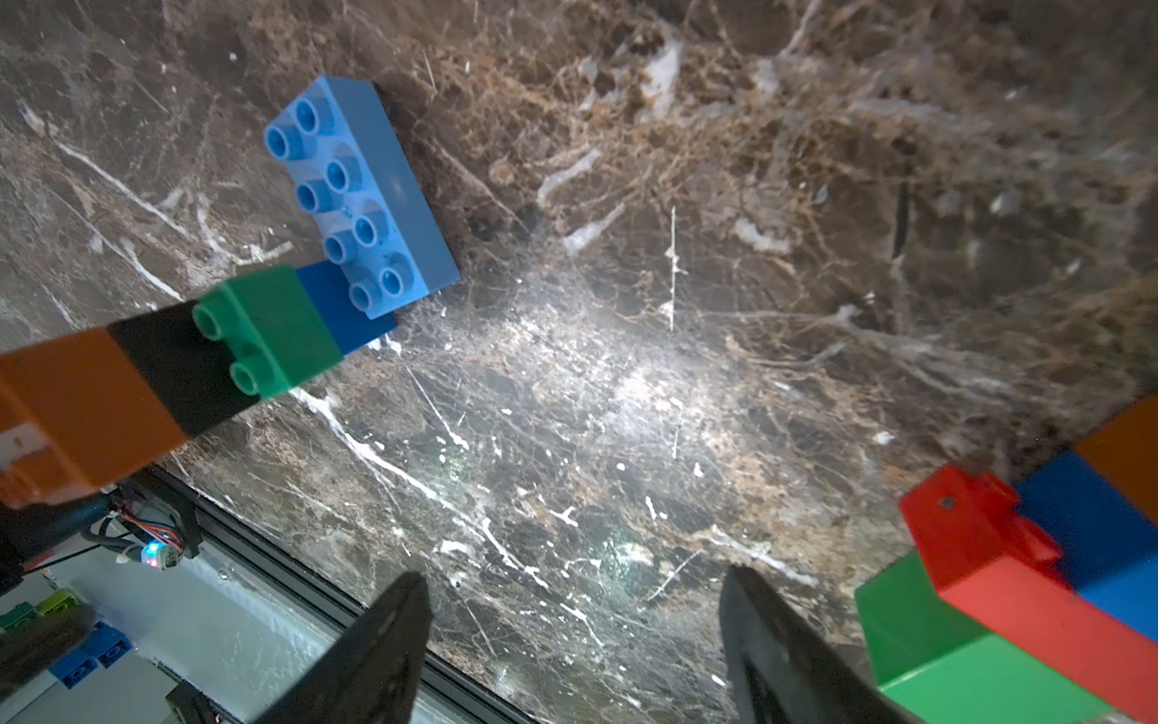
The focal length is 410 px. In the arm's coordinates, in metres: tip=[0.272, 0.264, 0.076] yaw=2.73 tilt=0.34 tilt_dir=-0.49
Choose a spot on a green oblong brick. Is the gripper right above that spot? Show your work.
Green oblong brick: pixel (255, 312)
Where the gripper would land: (639, 430)
Gap right in the picture ≈ -0.100 m
Gap up in the picture ≈ 0.049 m
Picture right, in the arm's axes = (cos(yaw), sin(yaw)) = (cos(2.73), sin(2.73)) = (-0.916, 0.400)
Picture up, in the arm's axes = (-sin(yaw), cos(yaw)) = (-0.400, -0.916)
Move = gap right × picture right + gap up × picture up = -0.100 × (-0.916, 0.400) + 0.049 × (-0.400, -0.916) = (0.072, -0.085) m
Target = tip + move = (0.272, 0.264) + (0.072, -0.085) = (0.344, 0.179) m
Distance to move = √(0.072² + (-0.085)²) = 0.111 m
Lined up (within 0.02 m)? 0.111 ≥ 0.02, so no
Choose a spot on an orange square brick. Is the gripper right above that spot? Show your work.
Orange square brick: pixel (98, 433)
Where the gripper would land: (639, 430)
Gap right in the picture ≈ -0.109 m
Gap up in the picture ≈ 0.031 m
Picture right, in the arm's axes = (cos(yaw), sin(yaw)) = (cos(2.73), sin(2.73)) = (-0.916, 0.400)
Picture up, in the arm's axes = (-sin(yaw), cos(yaw)) = (-0.400, -0.916)
Move = gap right × picture right + gap up × picture up = -0.109 × (-0.916, 0.400) + 0.031 × (-0.400, -0.916) = (0.087, -0.072) m
Target = tip + move = (0.272, 0.264) + (0.087, -0.072) = (0.359, 0.192) m
Distance to move = √(0.087² + (-0.072)²) = 0.113 m
Lined up (within 0.02 m)? 0.113 ≥ 0.02, so no
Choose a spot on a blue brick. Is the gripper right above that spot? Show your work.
Blue brick: pixel (332, 137)
Where the gripper would land: (639, 430)
Gap right in the picture ≈ -0.097 m
Gap up in the picture ≈ 0.091 m
Picture right, in the arm's axes = (cos(yaw), sin(yaw)) = (cos(2.73), sin(2.73)) = (-0.916, 0.400)
Picture up, in the arm's axes = (-sin(yaw), cos(yaw)) = (-0.400, -0.916)
Move = gap right × picture right + gap up × picture up = -0.097 × (-0.916, 0.400) + 0.091 × (-0.400, -0.916) = (0.052, -0.122) m
Target = tip + move = (0.272, 0.264) + (0.052, -0.122) = (0.324, 0.142) m
Distance to move = √(0.052² + (-0.122)²) = 0.133 m
Lined up (within 0.02 m)? 0.133 ≥ 0.02, so no
